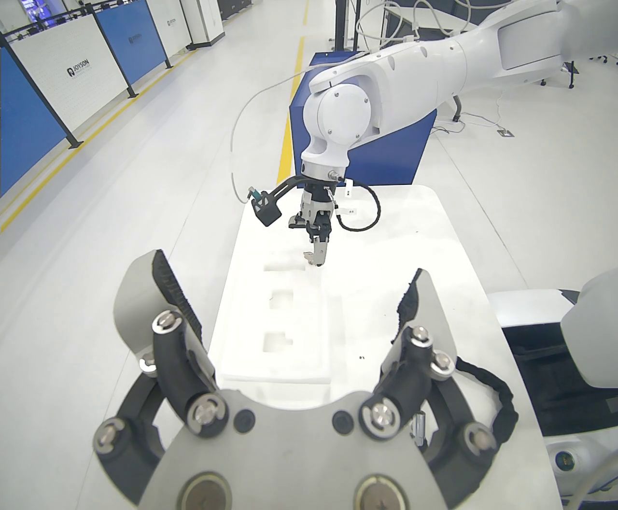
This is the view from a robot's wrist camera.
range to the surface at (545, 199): 1.49 m
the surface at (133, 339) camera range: 0.09 m
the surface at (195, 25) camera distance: 4.51 m
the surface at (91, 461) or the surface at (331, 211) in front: the surface at (331, 211)
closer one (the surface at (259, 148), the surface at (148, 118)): the surface at (259, 148)
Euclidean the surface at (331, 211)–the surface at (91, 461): 1.33 m
